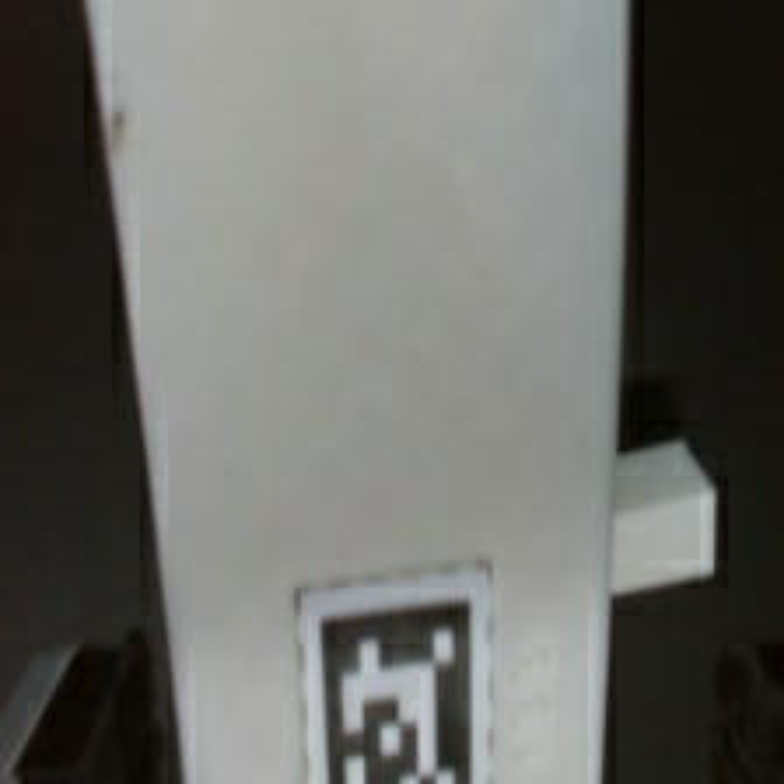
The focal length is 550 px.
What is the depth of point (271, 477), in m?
0.068
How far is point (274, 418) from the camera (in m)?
0.066
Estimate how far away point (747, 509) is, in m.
0.254
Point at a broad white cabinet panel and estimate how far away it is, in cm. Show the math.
Position in the image: (369, 316)
Edge pixels: (141, 391), (617, 391)
Size in pixels = 617 − 141 = 476 px
Real size ≈ 5.8 cm
Distance = focal length × real size ÷ size in pixels = 550 × 5.8 ÷ 476 = 6.7 cm
